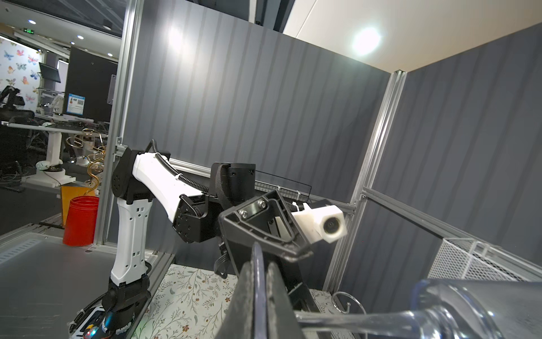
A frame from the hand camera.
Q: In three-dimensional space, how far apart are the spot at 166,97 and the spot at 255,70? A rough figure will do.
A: approx. 35 centimetres
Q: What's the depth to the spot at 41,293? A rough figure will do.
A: approx. 53 centimetres
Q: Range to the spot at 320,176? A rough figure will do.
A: approx. 83 centimetres
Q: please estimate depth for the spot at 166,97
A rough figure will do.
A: approx. 72 centimetres
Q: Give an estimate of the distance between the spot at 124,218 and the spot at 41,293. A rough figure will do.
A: approx. 38 centimetres
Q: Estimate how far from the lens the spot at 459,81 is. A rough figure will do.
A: approx. 56 centimetres
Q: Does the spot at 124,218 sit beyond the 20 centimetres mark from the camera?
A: yes
